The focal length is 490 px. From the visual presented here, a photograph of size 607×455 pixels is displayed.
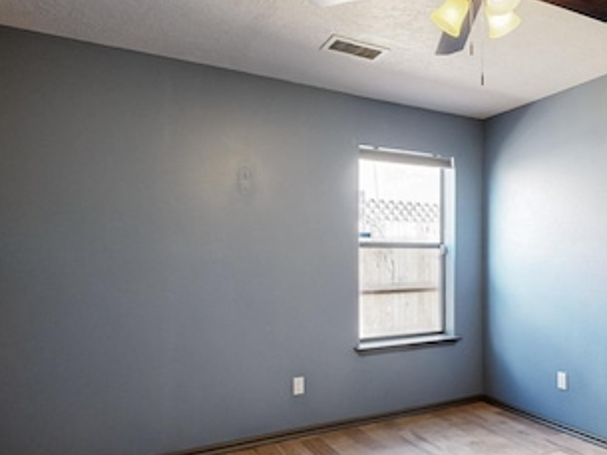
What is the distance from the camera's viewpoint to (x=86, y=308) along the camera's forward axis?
2.98m

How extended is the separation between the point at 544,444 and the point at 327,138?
101 inches

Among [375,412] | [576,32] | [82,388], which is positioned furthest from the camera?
[375,412]

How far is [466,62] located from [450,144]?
1102mm

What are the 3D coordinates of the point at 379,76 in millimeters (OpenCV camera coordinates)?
(538, -996, 3272)

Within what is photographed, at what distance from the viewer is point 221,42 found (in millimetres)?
2934

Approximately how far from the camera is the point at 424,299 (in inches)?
155

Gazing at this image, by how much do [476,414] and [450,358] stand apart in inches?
18.9

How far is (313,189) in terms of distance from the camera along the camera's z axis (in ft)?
11.4

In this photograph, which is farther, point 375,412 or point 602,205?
point 375,412

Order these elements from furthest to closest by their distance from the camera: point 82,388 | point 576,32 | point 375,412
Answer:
point 375,412
point 82,388
point 576,32

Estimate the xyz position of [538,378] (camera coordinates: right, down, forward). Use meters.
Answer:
(1.78, 1.14, 3.36)

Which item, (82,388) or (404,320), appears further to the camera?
(404,320)

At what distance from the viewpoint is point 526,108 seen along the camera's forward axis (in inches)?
144

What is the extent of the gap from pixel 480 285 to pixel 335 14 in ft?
8.33

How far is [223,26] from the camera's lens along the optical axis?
274 cm

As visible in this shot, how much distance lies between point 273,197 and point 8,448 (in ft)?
6.49

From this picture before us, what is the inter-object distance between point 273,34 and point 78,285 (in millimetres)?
1753

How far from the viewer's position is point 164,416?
3.06 m

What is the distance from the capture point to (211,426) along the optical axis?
3143 millimetres

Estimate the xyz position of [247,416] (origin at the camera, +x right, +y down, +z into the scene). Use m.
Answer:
(-0.33, 1.24, 3.22)

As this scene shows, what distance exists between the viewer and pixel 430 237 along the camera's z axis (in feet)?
13.1
